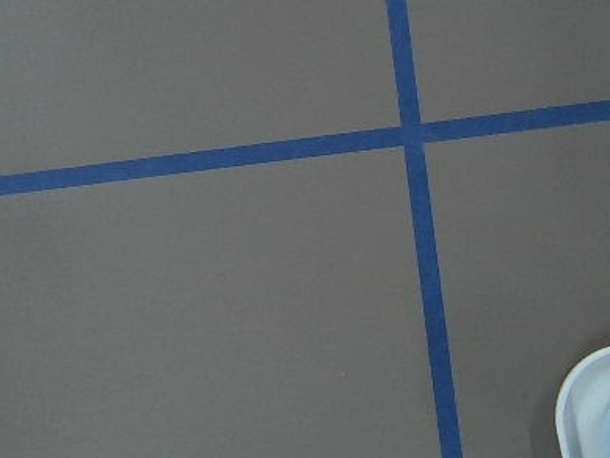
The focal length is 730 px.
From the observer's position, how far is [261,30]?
14.96 inches

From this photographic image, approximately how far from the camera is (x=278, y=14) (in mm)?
380

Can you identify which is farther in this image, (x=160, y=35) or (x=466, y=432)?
(x=160, y=35)

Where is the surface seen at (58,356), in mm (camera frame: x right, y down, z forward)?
(-125, 65, 375)

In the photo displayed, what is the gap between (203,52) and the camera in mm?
381

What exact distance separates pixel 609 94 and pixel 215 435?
26.3 centimetres

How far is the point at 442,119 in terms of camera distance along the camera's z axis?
14.61 inches

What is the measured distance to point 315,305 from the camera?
36.9 centimetres

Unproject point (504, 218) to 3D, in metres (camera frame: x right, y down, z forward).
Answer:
(0.101, -0.005, 0.366)

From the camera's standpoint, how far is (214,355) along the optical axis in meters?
0.370

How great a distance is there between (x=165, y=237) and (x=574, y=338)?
21.2 cm

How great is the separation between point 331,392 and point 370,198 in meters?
0.099

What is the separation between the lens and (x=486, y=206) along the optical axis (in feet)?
1.203

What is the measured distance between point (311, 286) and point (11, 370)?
0.518 ft

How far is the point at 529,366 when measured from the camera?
359 mm

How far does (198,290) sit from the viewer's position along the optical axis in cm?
37.3

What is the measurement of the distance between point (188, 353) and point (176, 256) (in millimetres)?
50

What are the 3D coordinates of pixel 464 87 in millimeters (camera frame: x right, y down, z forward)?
(82, -73, 372)

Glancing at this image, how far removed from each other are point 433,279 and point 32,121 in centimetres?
22.3

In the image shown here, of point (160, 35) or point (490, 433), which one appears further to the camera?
point (160, 35)
